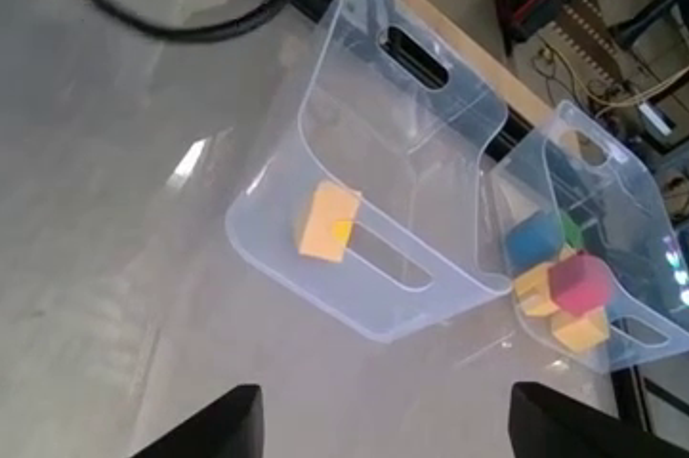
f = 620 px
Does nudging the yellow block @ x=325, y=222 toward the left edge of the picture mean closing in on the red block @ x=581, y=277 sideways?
no

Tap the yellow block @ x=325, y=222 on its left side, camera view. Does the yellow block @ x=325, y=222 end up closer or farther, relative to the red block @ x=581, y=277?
closer

